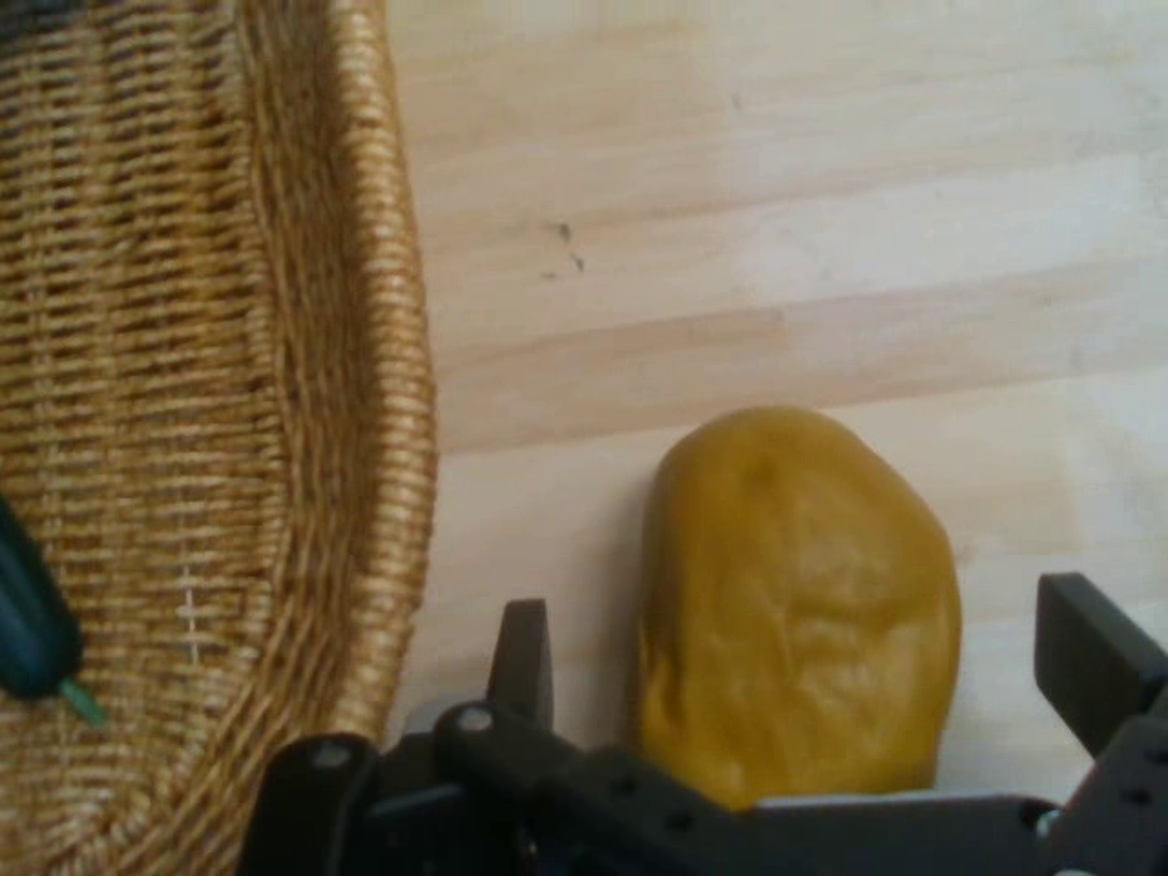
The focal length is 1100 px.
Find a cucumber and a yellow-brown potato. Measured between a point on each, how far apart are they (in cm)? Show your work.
Cucumber: pixel (39, 625), depth ≈ 22.4 cm
Yellow-brown potato: pixel (800, 621), depth ≈ 18.2 cm
Gap across the image ≈ 14.5 cm
Depth gap = 22.4 - 18.2 = 4.2 cm
Total distance = √(gap across the image² + depth gap²) = √(14.5² + 4.2²) = 15.1 cm
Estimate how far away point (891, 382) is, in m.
0.24
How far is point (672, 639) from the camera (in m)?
0.19
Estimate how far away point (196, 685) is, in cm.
23.1
